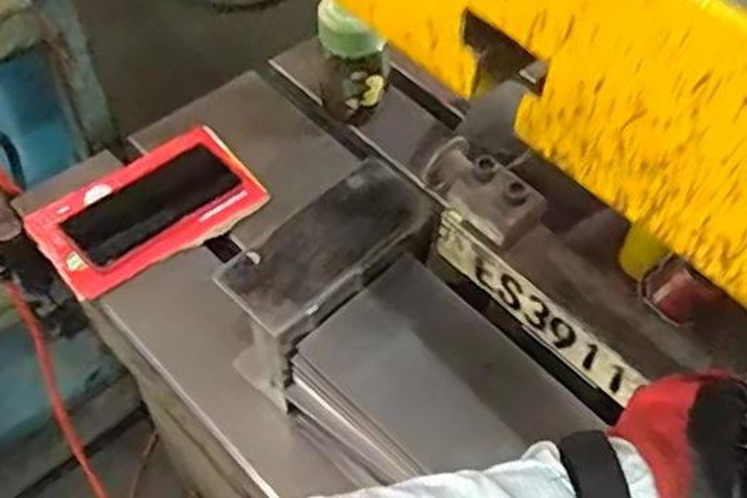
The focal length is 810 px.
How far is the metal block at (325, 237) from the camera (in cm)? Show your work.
Edge pixels: (245, 311), (408, 183)
True size ≈ 15.3 cm
Size in pixels = √((408 − 245)² + (311 − 183)²) = 207 px
Depth = focal length × true size ÷ size in pixels = 810 × 15.3 ÷ 207 = 59.9 cm
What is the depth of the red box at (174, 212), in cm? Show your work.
Edge pixels: (50, 263), (242, 163)
True size ≈ 20.2 cm
Size in pixels = √((242 − 50)² + (263 − 163)²) = 216 px
Depth = focal length × true size ÷ size in pixels = 810 × 20.2 ÷ 216 = 75.8 cm
